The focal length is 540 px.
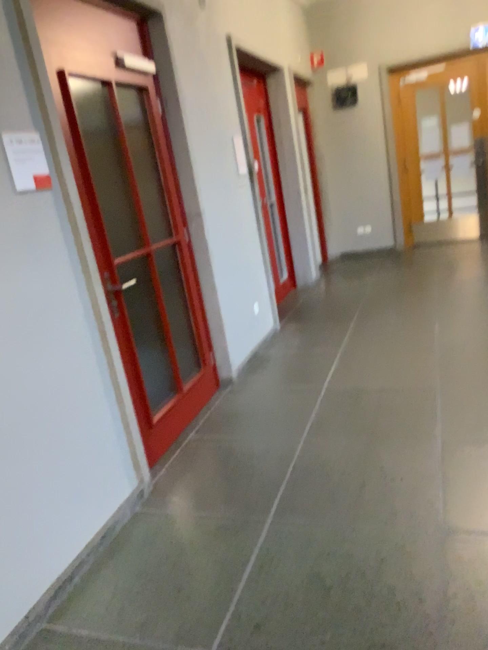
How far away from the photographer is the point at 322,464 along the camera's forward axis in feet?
8.34

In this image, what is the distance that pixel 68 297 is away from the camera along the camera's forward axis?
222 centimetres

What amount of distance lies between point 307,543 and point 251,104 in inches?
161

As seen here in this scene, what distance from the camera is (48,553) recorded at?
2.00m

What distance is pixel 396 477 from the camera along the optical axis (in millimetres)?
2344

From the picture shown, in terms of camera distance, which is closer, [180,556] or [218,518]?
[180,556]

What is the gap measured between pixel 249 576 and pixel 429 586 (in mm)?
618

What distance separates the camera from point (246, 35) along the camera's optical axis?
15.6 ft

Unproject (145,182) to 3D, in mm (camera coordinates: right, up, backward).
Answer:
(-581, 802, -3188)

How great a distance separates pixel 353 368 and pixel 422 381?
1.62 feet

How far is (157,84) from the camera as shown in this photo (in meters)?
3.18

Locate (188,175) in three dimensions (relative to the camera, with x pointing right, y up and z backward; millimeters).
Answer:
(-345, 901, -3391)

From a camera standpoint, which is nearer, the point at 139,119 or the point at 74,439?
the point at 74,439

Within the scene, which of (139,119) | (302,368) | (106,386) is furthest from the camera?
(302,368)

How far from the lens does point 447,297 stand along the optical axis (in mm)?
4625

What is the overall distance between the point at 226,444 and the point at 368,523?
989 millimetres

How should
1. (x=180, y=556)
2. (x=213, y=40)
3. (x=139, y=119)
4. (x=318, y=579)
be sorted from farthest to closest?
1. (x=213, y=40)
2. (x=139, y=119)
3. (x=180, y=556)
4. (x=318, y=579)

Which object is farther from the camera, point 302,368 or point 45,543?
point 302,368

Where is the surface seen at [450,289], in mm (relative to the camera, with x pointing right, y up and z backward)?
(1856, 255, -4820)

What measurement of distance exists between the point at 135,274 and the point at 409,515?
70.5 inches

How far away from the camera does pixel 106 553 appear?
2203 millimetres

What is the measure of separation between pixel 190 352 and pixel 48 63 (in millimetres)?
1954

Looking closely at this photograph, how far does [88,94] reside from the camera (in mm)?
2582
